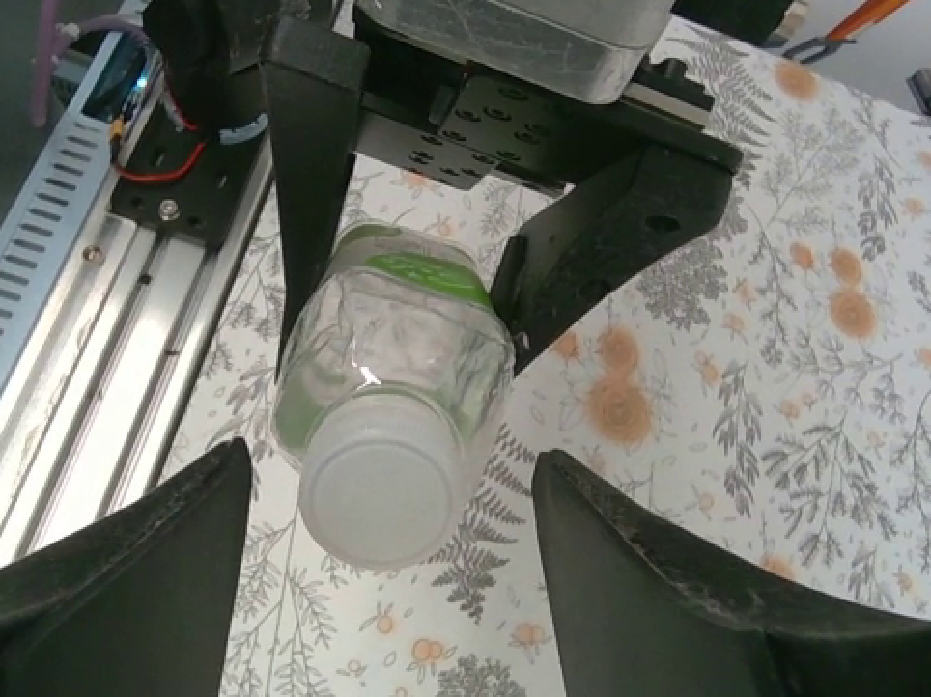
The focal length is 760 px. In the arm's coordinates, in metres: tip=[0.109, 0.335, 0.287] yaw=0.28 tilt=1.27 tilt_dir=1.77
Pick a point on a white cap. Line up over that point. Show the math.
White cap: pixel (381, 501)
Where the gripper would land: (390, 465)
Gap right in the image ≈ -0.002 m
Gap up in the image ≈ -0.007 m
Image right, in the arm's axes = (cos(yaw), sin(yaw)) = (cos(0.28), sin(0.28)) = (0.961, 0.276)
Image up, in the arm's axes = (-sin(yaw), cos(yaw)) = (-0.276, 0.961)
Move = gap right · image right + gap up · image up = -0.002 · (0.961, 0.276) + (-0.007) · (-0.276, 0.961) = (0.000, -0.007) m
New position = tip + move = (0.109, 0.335) + (0.000, -0.007) = (0.109, 0.328) m
Length of the move = √(0.000² + (-0.007)²) = 0.007 m
Already lined up (within 0.02 m)? 0.007 < 0.02, so yes
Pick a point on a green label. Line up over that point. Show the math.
Green label: pixel (427, 273)
Where the gripper would land: (390, 465)
Gap right in the image ≈ 0.017 m
Gap up in the image ≈ 0.064 m
Image right, in the arm's axes = (cos(yaw), sin(yaw)) = (cos(0.28), sin(0.28)) = (0.961, 0.276)
Image up, in the arm's axes = (-sin(yaw), cos(yaw)) = (-0.276, 0.961)
Move = gap right · image right + gap up · image up = 0.017 · (0.961, 0.276) + 0.064 · (-0.276, 0.961) = (-0.001, 0.066) m
New position = tip + move = (0.109, 0.335) + (-0.001, 0.066) = (0.108, 0.401) m
Length of the move = √((-0.001)² + 0.066²) = 0.066 m
Already lined up (within 0.02 m)? 0.066 ≥ 0.02, so no
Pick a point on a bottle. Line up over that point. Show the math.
Bottle: pixel (393, 389)
Where the gripper would land: (390, 465)
Gap right in the image ≈ 0.003 m
Gap up in the image ≈ 0.020 m
Image right, in the arm's axes = (cos(yaw), sin(yaw)) = (cos(0.28), sin(0.28)) = (0.961, 0.276)
Image up, in the arm's axes = (-sin(yaw), cos(yaw)) = (-0.276, 0.961)
Move = gap right · image right + gap up · image up = 0.003 · (0.961, 0.276) + 0.020 · (-0.276, 0.961) = (-0.003, 0.020) m
New position = tip + move = (0.109, 0.335) + (-0.003, 0.020) = (0.106, 0.355) m
Length of the move = √((-0.003)² + 0.020²) = 0.02022 m
Already lined up (within 0.02 m)? 0.02022 ≥ 0.02, so no
